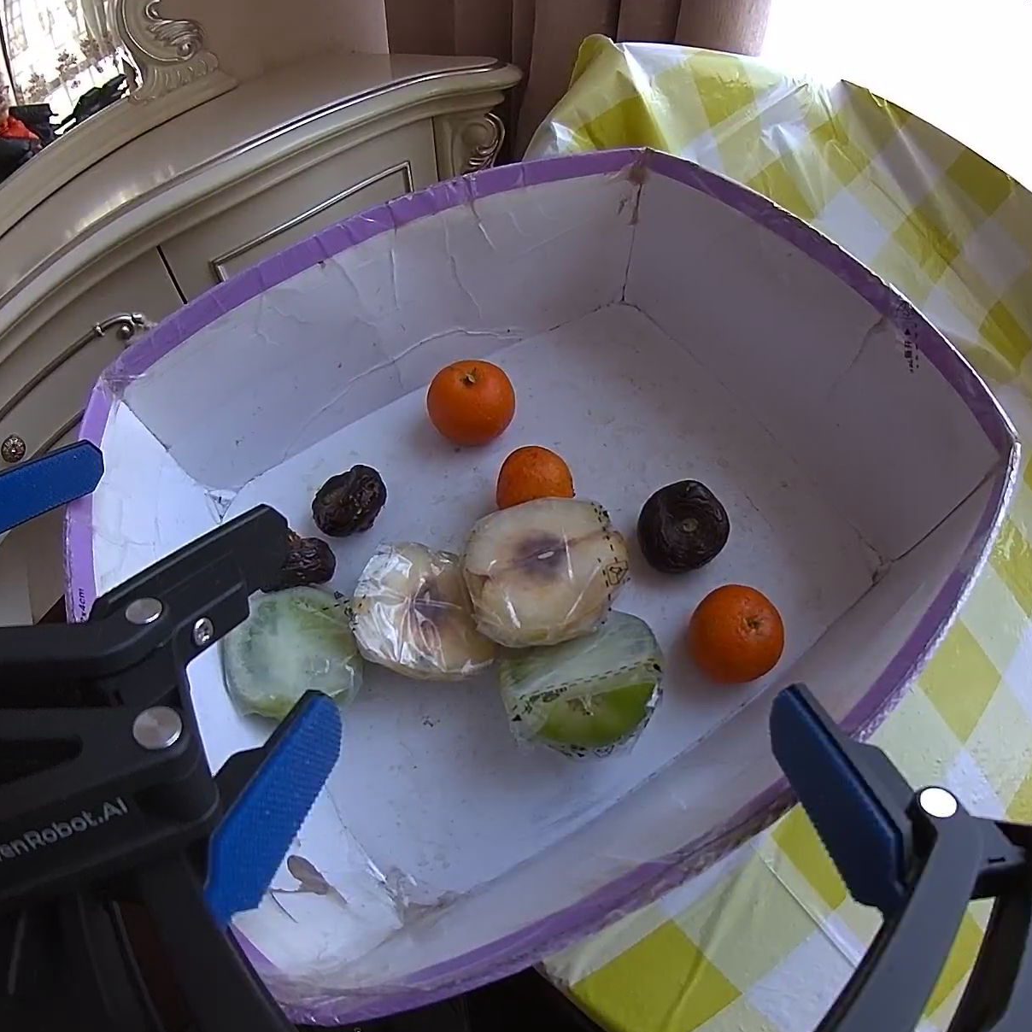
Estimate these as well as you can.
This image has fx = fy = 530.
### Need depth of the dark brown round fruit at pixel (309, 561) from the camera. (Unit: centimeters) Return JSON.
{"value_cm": 21.5}

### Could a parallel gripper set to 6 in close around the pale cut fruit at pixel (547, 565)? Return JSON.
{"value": true}

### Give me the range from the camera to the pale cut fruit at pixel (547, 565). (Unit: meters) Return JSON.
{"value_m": 0.193}

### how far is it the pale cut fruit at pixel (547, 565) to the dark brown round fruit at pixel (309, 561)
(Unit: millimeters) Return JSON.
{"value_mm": 108}

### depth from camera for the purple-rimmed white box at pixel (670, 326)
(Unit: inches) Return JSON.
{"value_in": 12.1}

